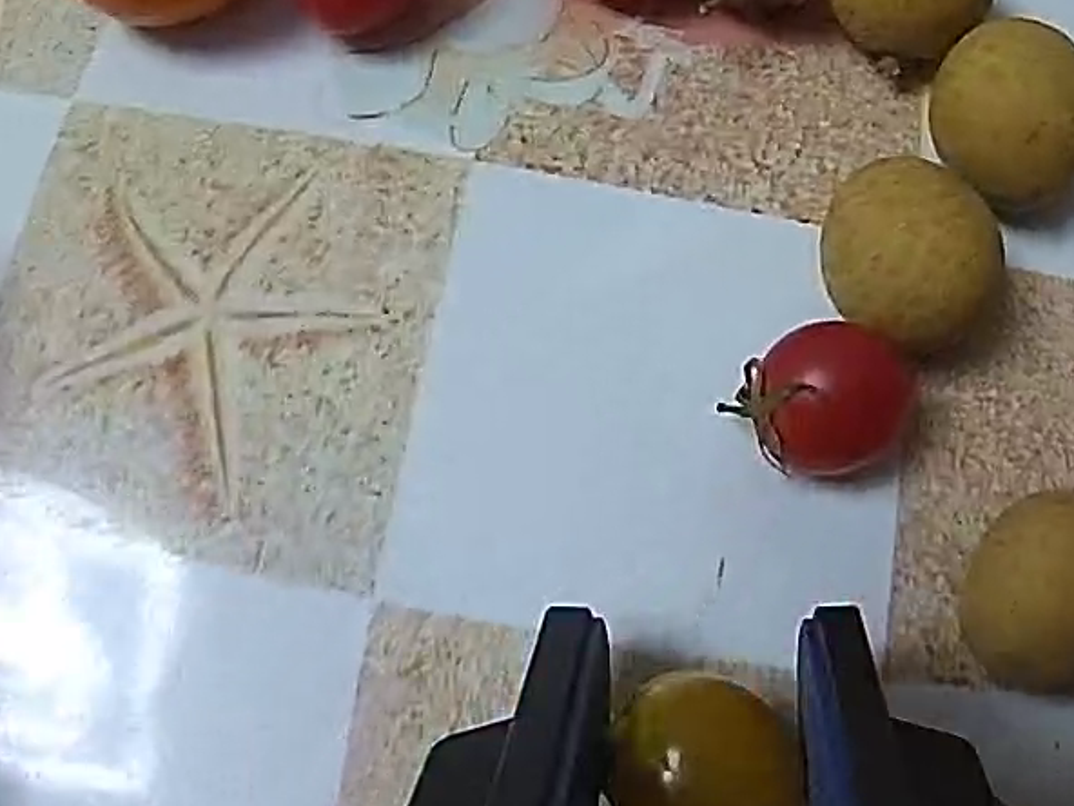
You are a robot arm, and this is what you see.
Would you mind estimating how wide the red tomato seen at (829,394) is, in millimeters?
Roughly 21 millimeters
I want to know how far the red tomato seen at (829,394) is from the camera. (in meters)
Roughly 0.14 meters
